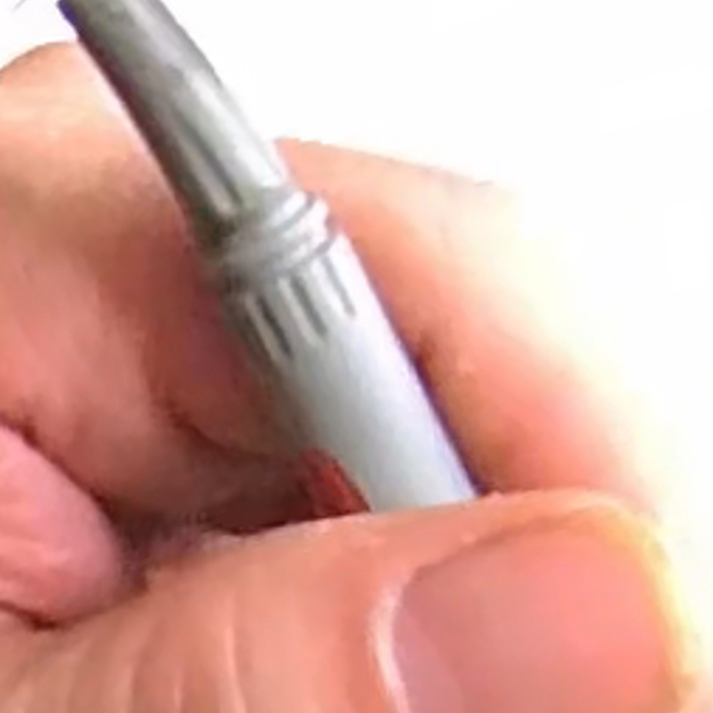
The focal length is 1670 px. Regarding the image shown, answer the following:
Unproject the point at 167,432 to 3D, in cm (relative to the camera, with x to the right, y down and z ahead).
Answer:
(-1.4, 0.6, 12.6)

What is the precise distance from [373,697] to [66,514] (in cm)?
3.6

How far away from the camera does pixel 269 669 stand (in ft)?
0.346

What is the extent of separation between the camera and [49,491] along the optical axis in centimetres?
12.8

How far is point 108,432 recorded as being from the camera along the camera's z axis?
0.126 metres

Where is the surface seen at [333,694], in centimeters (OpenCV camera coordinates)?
(-0.1, 2.1, 10.5)

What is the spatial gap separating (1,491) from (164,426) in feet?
0.045

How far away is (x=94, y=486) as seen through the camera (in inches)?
5.10

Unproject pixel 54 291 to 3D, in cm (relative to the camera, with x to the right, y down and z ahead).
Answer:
(-2.2, -0.5, 12.3)

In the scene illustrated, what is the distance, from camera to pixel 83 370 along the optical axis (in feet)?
0.404

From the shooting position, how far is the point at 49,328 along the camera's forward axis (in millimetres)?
123

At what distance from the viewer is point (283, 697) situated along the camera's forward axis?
105 mm

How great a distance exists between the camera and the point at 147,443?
126mm

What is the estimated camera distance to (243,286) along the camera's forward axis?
112 mm
